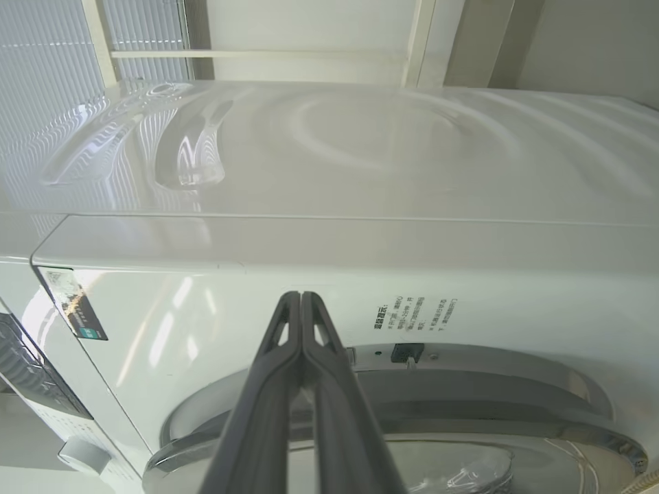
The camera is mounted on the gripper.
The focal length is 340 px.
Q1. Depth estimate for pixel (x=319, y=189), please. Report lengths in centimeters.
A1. 28.5

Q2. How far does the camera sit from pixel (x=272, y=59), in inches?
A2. 33.0

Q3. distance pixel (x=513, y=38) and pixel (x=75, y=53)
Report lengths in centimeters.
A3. 104.6

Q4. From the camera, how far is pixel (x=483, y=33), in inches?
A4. 34.0

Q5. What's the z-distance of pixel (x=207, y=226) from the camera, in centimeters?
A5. 23.3

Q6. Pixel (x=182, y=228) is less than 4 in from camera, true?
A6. No.

